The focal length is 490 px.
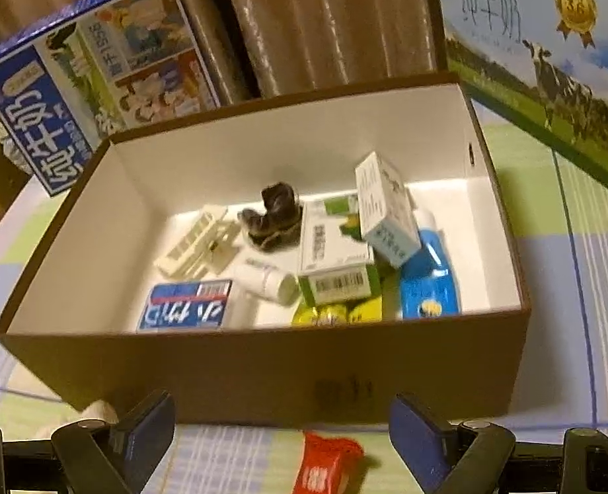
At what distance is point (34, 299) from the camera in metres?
0.341

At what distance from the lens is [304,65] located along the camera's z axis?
155.4cm

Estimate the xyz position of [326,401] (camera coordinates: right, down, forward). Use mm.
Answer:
(14, 95, 294)

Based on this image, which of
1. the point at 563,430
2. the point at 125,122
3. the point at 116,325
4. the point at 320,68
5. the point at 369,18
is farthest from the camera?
the point at 320,68

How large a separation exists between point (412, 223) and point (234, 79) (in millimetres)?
1356

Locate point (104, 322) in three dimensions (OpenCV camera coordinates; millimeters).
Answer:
(-183, 67, 424)

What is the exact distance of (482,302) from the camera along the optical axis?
1.179 feet

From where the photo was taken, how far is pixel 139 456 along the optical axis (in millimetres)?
97

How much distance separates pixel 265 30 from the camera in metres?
1.447

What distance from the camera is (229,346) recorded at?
25.6cm

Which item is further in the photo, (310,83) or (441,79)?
(310,83)

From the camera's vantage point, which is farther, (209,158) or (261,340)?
(209,158)

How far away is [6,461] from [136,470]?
30 millimetres

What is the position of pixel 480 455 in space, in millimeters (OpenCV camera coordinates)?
(32, 37, 79)

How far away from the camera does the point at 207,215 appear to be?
47.4 centimetres

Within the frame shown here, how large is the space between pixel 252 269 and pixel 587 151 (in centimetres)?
33.3

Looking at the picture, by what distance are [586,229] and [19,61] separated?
2.098 feet

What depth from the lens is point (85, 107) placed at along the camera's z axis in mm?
575

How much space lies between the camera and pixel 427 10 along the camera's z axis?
1.257m

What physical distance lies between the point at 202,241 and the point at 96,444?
0.371 metres

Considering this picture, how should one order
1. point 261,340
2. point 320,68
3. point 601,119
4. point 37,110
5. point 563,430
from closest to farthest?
point 261,340, point 563,430, point 601,119, point 37,110, point 320,68

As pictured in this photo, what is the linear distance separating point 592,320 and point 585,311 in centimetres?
1.0

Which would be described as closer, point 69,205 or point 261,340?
point 261,340
